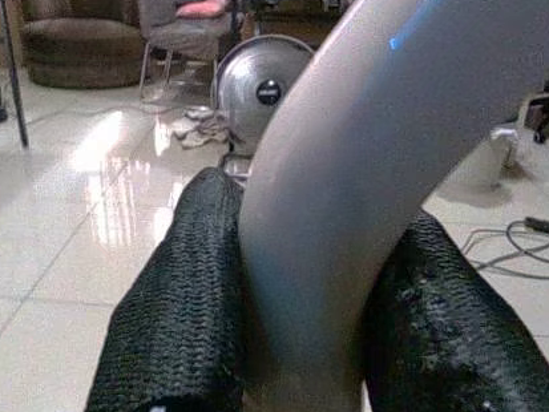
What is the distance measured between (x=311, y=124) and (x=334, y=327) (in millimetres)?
28

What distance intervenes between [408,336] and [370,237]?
12 millimetres

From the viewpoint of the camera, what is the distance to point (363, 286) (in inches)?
2.83

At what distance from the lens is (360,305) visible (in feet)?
0.241

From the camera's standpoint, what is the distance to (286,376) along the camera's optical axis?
0.080 meters

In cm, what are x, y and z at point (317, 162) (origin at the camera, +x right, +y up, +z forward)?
(0.5, 0.5, 6.6)

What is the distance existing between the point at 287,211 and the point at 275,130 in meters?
0.013

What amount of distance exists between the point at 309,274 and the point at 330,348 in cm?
1.3

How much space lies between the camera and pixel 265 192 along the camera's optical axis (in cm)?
7.2

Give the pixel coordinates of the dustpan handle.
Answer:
(379,161)

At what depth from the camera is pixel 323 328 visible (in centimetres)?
7.5

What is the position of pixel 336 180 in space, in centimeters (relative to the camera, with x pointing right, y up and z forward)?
(0.7, 0.3, 6.5)

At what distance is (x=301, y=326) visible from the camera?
75mm

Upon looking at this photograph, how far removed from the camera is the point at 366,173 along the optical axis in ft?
0.210

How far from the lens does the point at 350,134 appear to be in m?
0.064
